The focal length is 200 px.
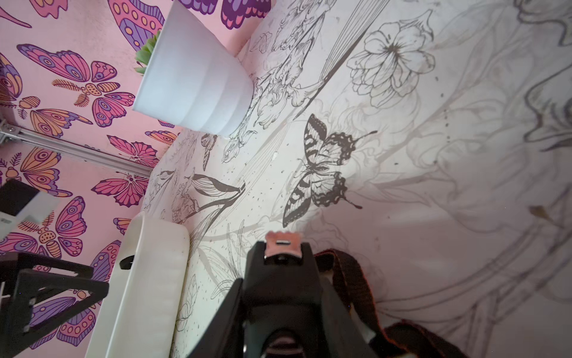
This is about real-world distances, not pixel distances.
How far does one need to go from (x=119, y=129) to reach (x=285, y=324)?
2.555 ft

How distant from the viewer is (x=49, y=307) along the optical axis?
1.809 feet

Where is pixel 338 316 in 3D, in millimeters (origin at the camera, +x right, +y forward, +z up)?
(20, 69, -45)

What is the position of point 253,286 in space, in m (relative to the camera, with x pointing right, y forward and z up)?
(-0.010, 0.075, -0.039)

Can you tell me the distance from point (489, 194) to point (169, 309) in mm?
308

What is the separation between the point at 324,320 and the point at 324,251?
0.057 metres

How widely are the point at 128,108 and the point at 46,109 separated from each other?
227 millimetres

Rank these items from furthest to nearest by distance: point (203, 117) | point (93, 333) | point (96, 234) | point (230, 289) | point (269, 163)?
point (96, 234)
point (93, 333)
point (203, 117)
point (269, 163)
point (230, 289)

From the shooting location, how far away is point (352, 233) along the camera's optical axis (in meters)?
0.119

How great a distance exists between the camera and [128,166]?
30.36 inches

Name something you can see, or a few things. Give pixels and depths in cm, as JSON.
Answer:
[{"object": "dark tape measure", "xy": [353, 277], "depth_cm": 10.7}]

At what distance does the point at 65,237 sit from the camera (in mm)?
615

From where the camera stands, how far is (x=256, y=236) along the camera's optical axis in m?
0.185

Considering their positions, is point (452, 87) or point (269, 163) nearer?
point (452, 87)

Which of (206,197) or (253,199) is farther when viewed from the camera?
(206,197)

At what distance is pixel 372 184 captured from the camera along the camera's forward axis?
11.9 cm

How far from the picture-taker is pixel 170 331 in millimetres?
241

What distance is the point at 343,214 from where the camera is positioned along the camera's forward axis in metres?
0.127
